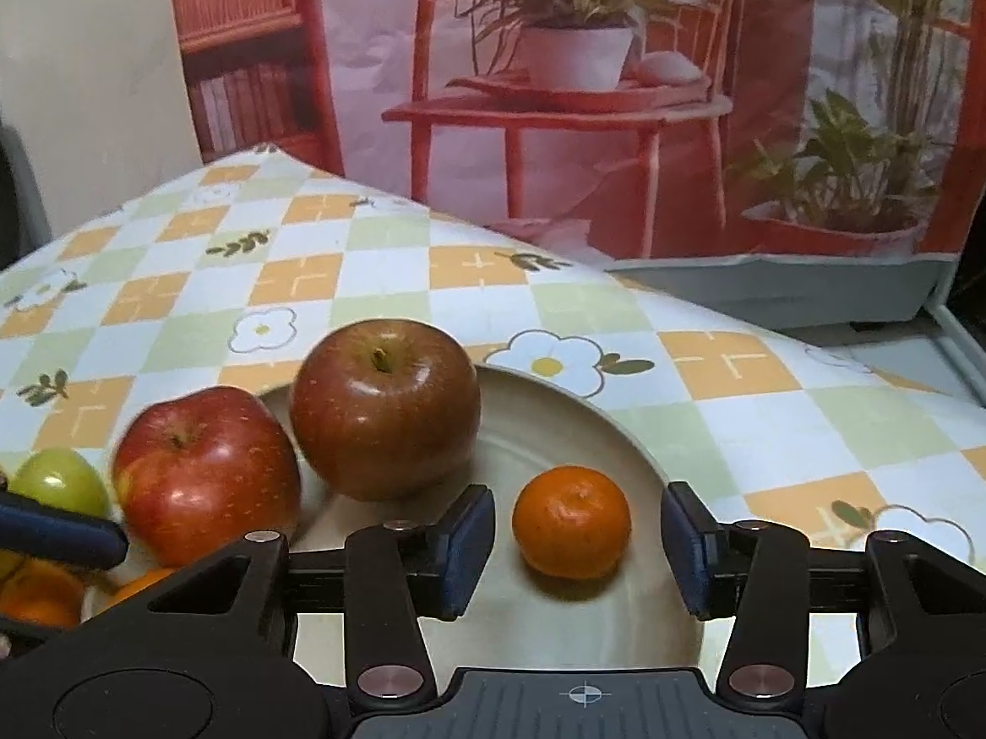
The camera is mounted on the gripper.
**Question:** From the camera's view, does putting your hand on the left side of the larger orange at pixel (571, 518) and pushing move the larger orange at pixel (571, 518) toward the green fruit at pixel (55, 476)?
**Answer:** no

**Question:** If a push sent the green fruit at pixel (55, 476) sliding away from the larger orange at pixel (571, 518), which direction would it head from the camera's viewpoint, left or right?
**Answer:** left

